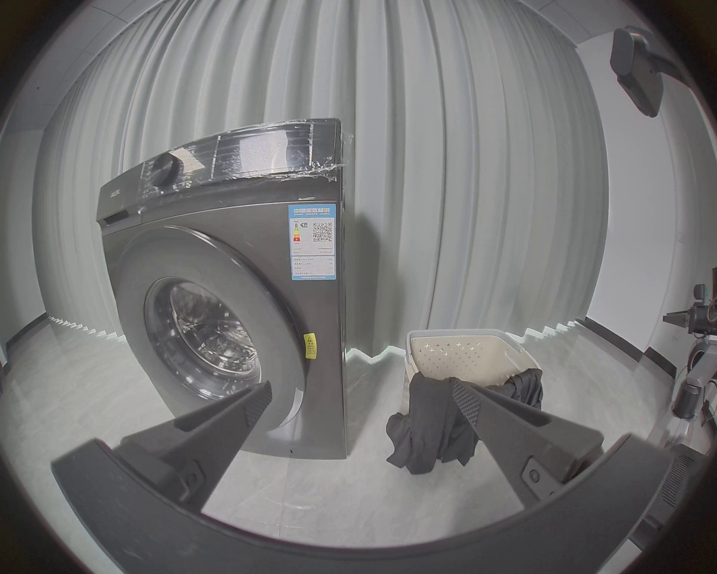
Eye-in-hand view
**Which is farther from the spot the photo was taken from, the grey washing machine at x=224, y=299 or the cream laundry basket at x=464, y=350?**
The cream laundry basket.

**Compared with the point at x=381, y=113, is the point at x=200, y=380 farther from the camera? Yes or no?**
No.

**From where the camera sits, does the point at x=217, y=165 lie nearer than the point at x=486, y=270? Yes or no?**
Yes.

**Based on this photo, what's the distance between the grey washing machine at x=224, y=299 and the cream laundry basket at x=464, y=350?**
Roughly 0.734 m.

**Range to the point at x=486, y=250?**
Roughly 0.878 m.

